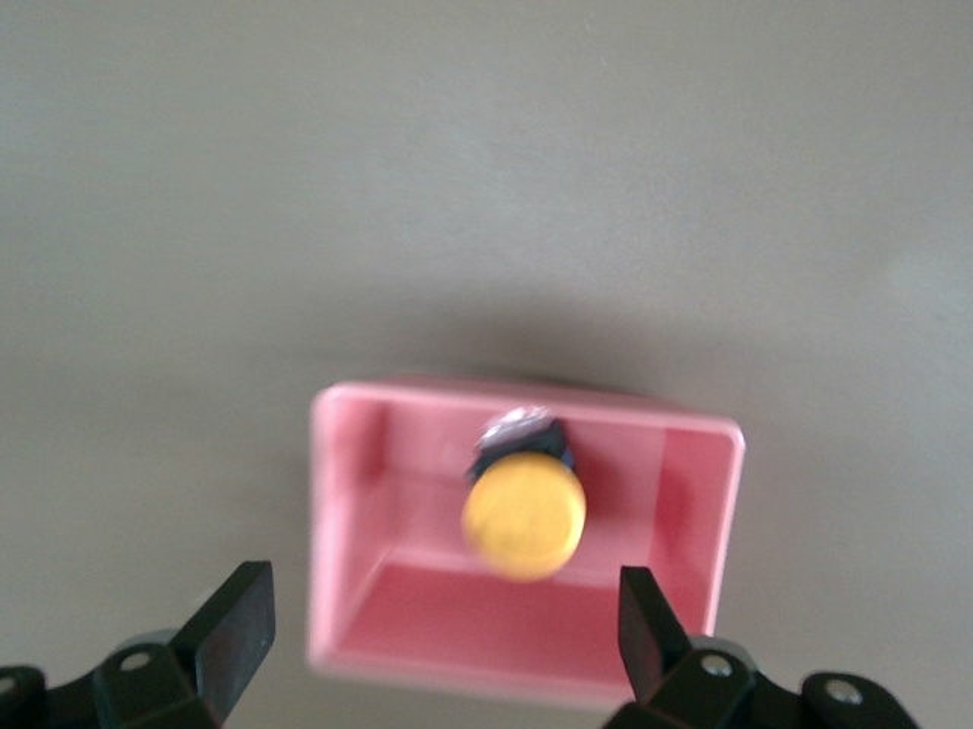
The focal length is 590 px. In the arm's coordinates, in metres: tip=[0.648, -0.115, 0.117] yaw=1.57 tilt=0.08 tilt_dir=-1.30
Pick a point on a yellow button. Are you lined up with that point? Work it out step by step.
Yellow button: at (525, 504)
Where the gripper would land: (464, 530)
Error right in the picture ≈ 0.020 m
Error up in the picture ≈ 0.010 m
Picture right, in the arm's axes = (cos(yaw), sin(yaw)) = (cos(1.57), sin(1.57)) = (0.001, 1.000)
Picture up, in the arm's axes = (-sin(yaw), cos(yaw)) = (-1.000, 0.001)
Move = error right · picture right + error up · picture up = 0.020 · (0.001, 1.000) + 0.010 · (-1.000, 0.001) = (-0.010, 0.020) m
New position = tip + move = (0.648, -0.115) + (-0.010, 0.020) = (0.638, -0.095) m
Distance to move = √((-0.010)² + 0.020²) = 0.022 m
Lined up (within 0.02 m)? 0.022 ≥ 0.02, so no
